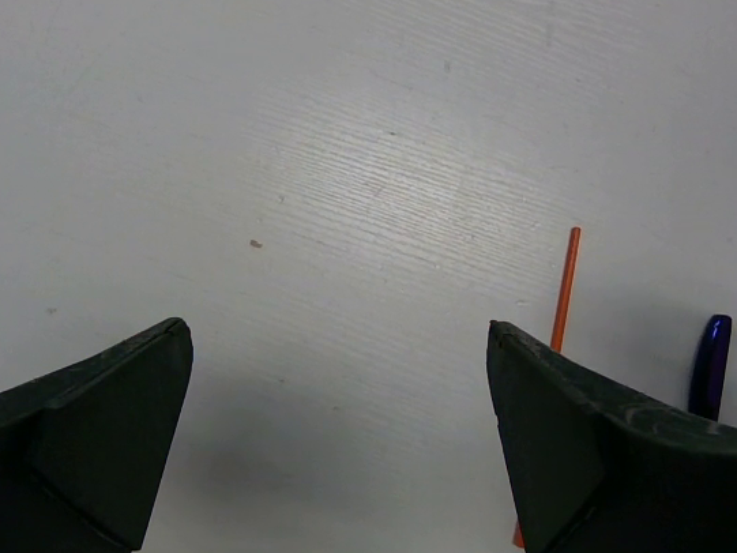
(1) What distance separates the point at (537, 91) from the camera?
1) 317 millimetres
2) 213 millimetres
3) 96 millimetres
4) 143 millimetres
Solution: 1)
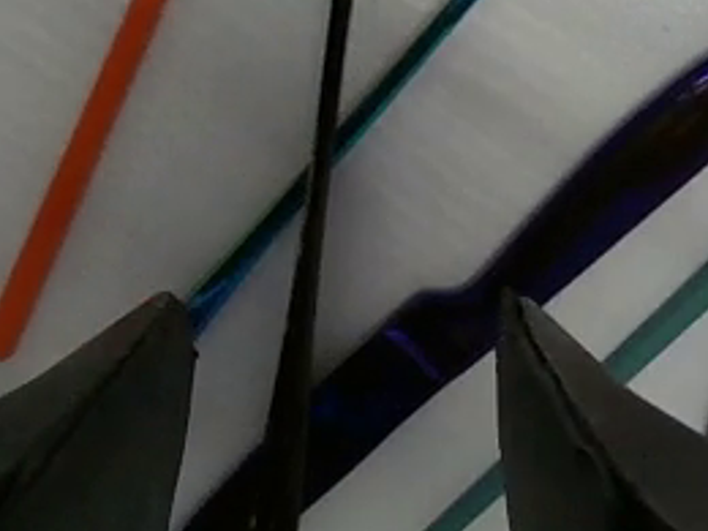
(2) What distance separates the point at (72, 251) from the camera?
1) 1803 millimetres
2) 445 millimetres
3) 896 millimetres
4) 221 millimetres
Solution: 4)
